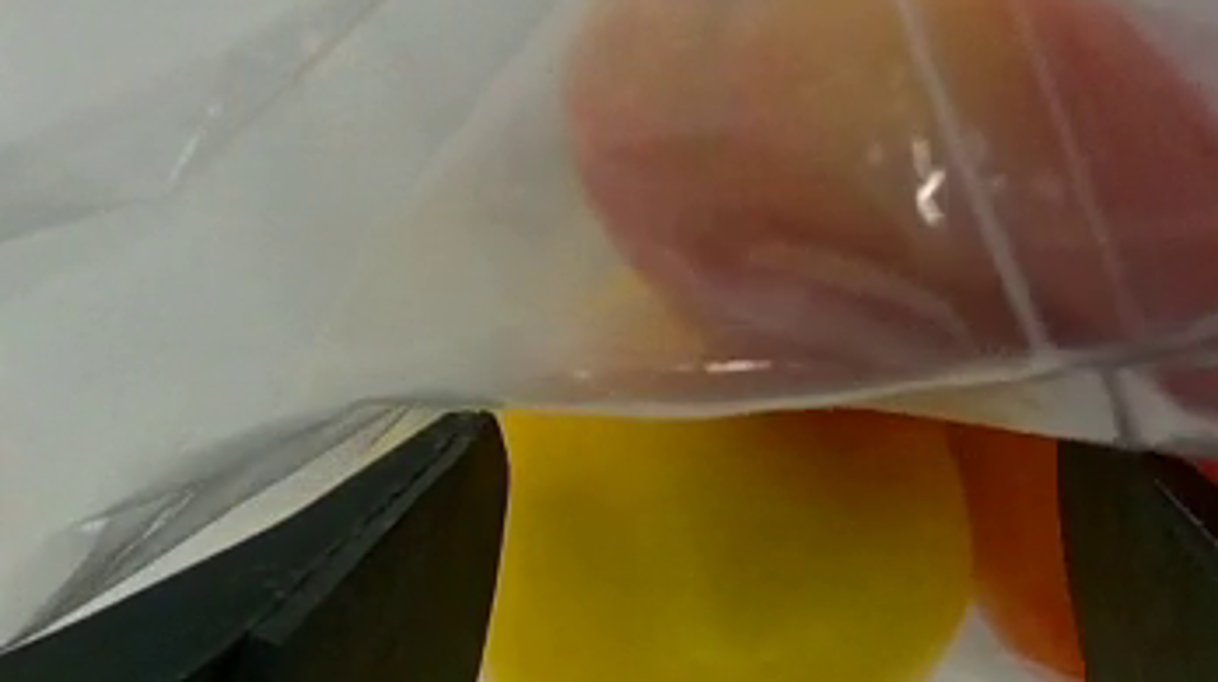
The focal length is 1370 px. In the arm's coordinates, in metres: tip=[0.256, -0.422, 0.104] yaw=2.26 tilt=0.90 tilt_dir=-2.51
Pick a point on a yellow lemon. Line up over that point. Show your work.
Yellow lemon: pixel (733, 585)
Going straight down, the gripper lands at: (769, 435)
Offset right in the picture ≈ -0.005 m
Offset up in the picture ≈ -0.017 m
Picture right, in the arm's axes = (cos(yaw), sin(yaw)) = (cos(2.26), sin(2.26)) = (-0.636, 0.772)
Picture up, in the arm's axes = (-sin(yaw), cos(yaw)) = (-0.772, -0.636)
Move = offset right × picture right + offset up × picture up = -0.005 × (-0.636, 0.772) + (-0.017) × (-0.772, -0.636) = (0.016, 0.007) m
Target = tip + move = (0.256, -0.422) + (0.016, 0.007) = (0.272, -0.415) m
Length of the move = √(0.016² + 0.007²) = 0.017 m
Lined up before moving (within 0.02 m)? 0.017 < 0.02, so yes
